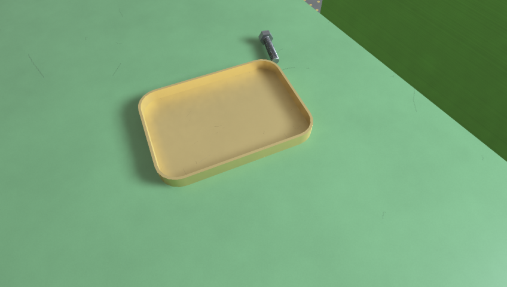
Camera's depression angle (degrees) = 56
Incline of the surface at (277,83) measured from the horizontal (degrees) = 1
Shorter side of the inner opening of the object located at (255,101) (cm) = 9.1
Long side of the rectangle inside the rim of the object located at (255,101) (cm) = 12.8
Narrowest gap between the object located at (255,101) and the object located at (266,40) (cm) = 0.5
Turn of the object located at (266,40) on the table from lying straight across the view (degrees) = 76
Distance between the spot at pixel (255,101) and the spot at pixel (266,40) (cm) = 7.7
